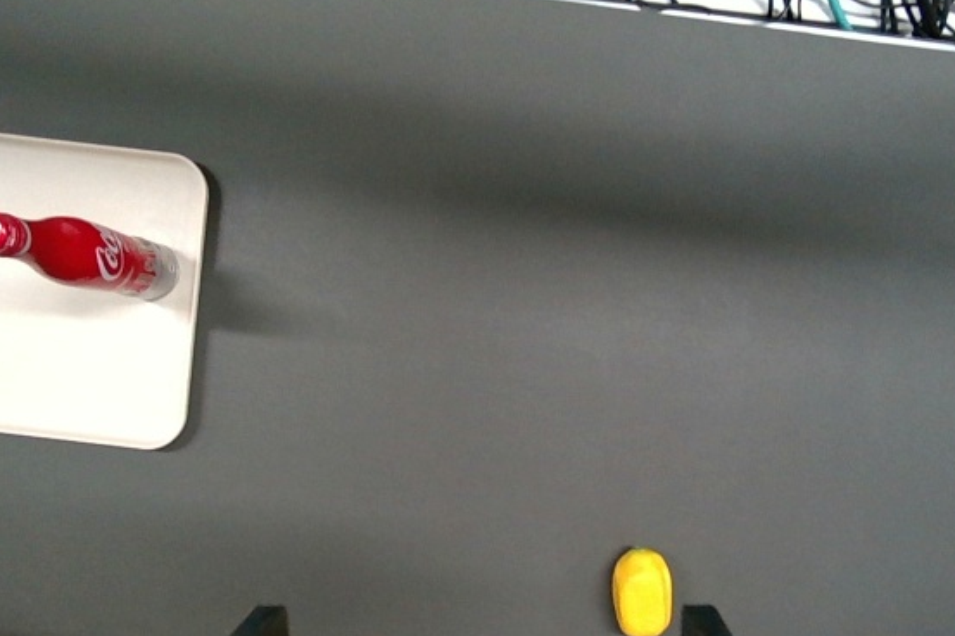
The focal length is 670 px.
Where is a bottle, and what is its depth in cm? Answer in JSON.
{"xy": [75, 251], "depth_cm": 47.6}
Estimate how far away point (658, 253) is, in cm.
60.9
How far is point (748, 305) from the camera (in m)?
0.613
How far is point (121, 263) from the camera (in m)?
0.522
